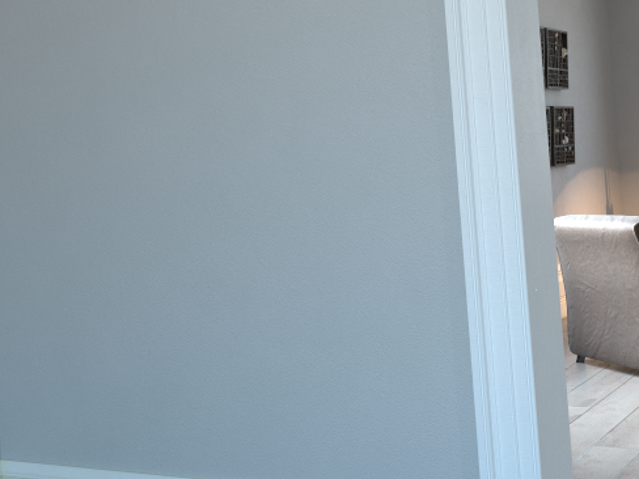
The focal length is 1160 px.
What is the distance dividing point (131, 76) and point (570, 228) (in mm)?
3565

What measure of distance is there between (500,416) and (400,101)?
0.76 metres

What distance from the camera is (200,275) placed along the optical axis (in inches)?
120

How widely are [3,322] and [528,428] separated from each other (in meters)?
1.61

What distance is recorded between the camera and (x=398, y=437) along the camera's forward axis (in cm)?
282

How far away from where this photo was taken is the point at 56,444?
11.0ft

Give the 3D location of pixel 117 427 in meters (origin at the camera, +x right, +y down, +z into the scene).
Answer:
(-0.56, 0.52, 3.24)

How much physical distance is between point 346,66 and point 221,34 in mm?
372

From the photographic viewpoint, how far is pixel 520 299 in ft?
8.63

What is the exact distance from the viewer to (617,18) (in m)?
9.62

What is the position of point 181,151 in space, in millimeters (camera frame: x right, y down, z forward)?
(-367, -234, 3057)

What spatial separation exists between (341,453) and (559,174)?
5732 millimetres

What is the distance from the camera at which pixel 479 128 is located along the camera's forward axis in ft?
8.63

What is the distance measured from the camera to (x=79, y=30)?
319cm

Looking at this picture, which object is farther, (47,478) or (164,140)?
(47,478)

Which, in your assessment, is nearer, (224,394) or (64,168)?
(224,394)

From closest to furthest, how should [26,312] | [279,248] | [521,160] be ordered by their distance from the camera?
[521,160] < [279,248] < [26,312]

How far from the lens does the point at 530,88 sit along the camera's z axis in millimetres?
2705

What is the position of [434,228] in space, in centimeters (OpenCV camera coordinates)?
(27, -3, 273)

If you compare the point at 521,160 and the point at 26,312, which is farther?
the point at 26,312

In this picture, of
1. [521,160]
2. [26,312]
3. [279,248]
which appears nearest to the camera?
[521,160]

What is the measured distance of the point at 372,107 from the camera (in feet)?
9.11

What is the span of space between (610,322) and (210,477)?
11.3ft
